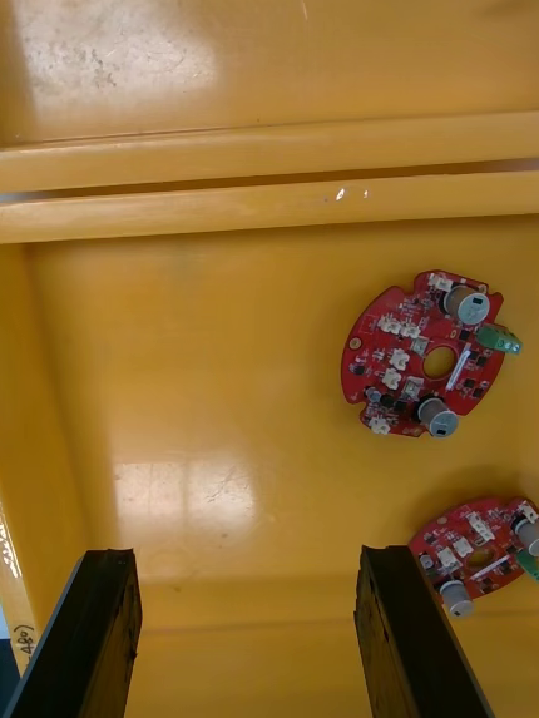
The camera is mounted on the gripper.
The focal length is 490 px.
The point at (238, 635) closer than 100 millimeters to the lens? No.
Depth to the point at (6, 399), please. 231 millimeters.
How far is the point at (369, 233) from me, looking through this camera? 241 millimeters.
the depth at the point at (488, 653)? 322 millimeters.
